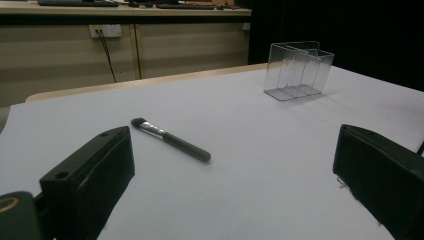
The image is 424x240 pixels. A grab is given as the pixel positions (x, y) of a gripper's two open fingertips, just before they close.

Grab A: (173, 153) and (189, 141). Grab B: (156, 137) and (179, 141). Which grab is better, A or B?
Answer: A

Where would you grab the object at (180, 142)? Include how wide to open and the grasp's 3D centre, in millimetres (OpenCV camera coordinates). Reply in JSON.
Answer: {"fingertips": [[158, 145], [176, 133]], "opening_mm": 34, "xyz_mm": [-61, 26, 297]}

